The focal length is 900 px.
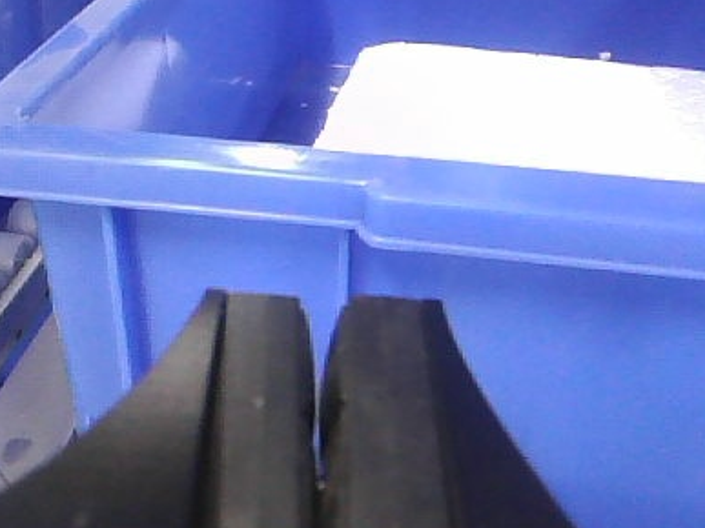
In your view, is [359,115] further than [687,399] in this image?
Yes

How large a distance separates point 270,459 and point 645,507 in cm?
23.2

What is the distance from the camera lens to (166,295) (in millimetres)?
258

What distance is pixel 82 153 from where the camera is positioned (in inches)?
8.58

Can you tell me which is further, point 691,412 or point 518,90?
point 518,90

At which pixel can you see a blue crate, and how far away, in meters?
[554, 253], 0.212 meters

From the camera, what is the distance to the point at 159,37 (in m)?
0.34

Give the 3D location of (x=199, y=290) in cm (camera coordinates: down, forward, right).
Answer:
(0.8, 25.6, -4.4)

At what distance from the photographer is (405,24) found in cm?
66.2

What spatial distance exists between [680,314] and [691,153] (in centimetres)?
21.5

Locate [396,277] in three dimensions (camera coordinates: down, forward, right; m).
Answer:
(0.003, 0.238, 0.011)

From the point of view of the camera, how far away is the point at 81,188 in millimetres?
221

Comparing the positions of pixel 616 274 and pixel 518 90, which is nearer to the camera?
pixel 616 274

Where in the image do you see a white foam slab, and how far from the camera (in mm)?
[587, 117], 461 mm

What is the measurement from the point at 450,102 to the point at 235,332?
15.13 inches

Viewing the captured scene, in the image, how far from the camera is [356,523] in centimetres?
7.8

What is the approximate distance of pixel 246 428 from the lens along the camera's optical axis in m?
0.09

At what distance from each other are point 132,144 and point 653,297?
0.452 feet

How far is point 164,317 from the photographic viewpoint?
0.26 meters
